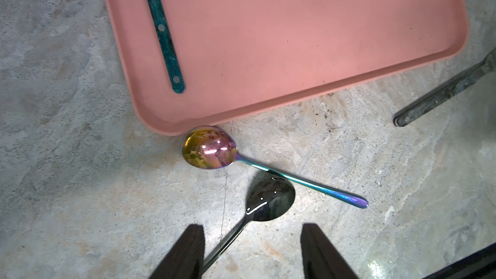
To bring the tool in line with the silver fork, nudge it right.
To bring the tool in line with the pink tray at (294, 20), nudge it right.
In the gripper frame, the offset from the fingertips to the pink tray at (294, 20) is 0.045 m right, 0.082 m up and 0.173 m forward.
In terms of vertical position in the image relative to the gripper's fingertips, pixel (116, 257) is further down.
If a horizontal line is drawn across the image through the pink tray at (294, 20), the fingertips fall below it.
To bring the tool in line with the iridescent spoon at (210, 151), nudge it left.
